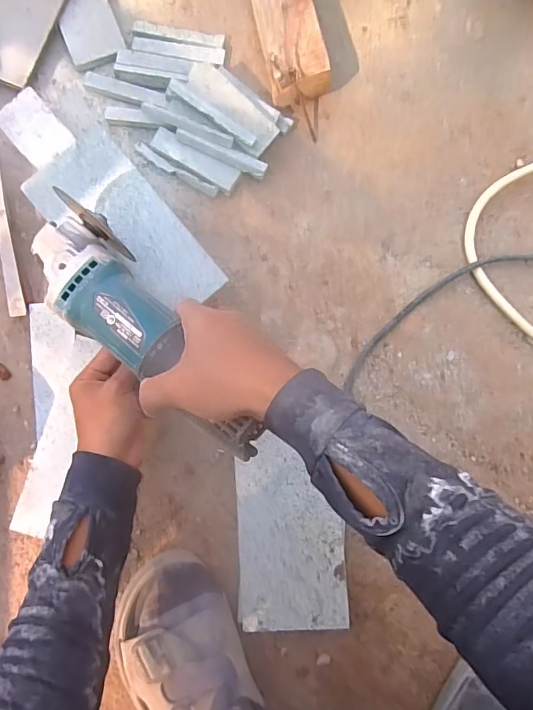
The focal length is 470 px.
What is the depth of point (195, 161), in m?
0.493
